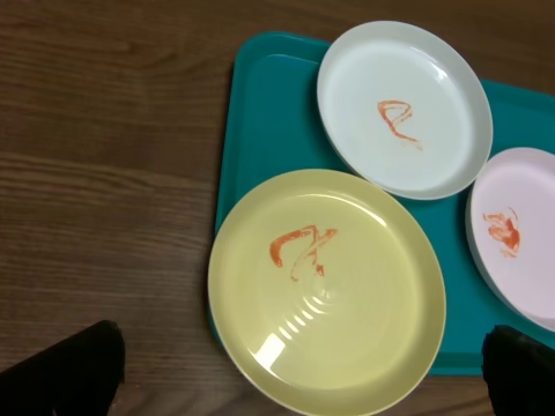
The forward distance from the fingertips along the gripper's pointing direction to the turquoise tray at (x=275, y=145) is 255 mm.
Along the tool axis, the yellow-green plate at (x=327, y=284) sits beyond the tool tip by 167 mm.
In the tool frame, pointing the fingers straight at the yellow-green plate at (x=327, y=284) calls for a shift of 19 mm right and 110 mm down.
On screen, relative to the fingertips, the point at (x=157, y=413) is lower.
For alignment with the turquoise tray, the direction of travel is left.
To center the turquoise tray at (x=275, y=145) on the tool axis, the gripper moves 25 mm left and 24 mm down.
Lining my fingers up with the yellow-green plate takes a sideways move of 19 mm right.
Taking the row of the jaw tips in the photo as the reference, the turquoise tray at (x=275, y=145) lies above it.
